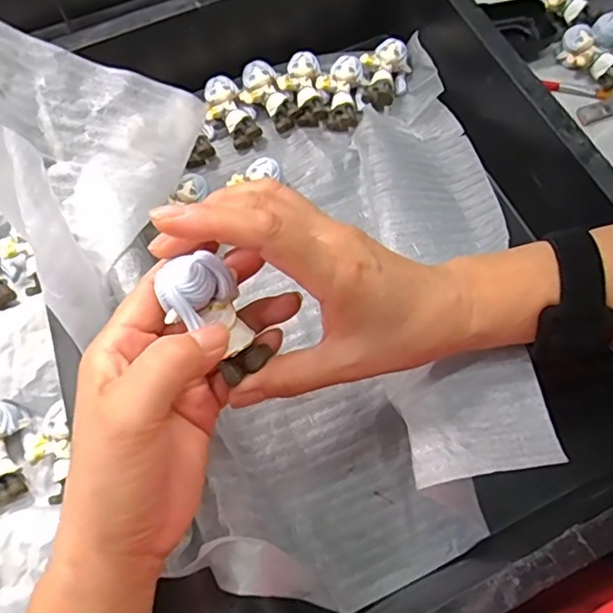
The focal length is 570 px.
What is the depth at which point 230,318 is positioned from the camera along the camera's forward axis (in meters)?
0.26

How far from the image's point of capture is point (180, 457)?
0.818 ft

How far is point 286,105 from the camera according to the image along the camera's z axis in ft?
1.57

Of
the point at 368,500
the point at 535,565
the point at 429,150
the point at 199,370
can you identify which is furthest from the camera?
the point at 429,150

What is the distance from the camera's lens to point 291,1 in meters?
0.49

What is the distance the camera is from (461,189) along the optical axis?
42.1 cm

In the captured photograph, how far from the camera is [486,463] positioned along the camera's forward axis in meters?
0.27

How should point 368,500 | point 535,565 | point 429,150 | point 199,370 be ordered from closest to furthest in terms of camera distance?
point 199,370 < point 535,565 < point 368,500 < point 429,150

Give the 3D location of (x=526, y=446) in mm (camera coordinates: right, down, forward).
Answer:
(108, 69, 279)

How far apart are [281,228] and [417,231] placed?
0.19 meters

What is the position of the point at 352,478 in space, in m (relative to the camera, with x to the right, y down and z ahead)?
(0.030, 0.113, 0.376)

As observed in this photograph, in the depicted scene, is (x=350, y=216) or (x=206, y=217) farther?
(x=350, y=216)

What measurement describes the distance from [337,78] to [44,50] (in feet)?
0.76

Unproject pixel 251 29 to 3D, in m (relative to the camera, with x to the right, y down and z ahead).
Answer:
(-0.048, -0.242, 0.497)

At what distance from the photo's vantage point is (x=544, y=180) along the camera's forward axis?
41.0 centimetres

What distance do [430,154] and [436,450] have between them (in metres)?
0.26

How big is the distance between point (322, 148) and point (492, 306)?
0.804 ft

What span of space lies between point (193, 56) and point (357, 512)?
1.275 ft

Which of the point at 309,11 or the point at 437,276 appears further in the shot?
the point at 309,11

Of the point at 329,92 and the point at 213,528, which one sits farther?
the point at 329,92

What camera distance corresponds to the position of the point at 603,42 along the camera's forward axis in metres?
0.50

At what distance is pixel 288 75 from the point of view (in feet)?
1.58

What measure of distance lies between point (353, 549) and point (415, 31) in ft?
1.35
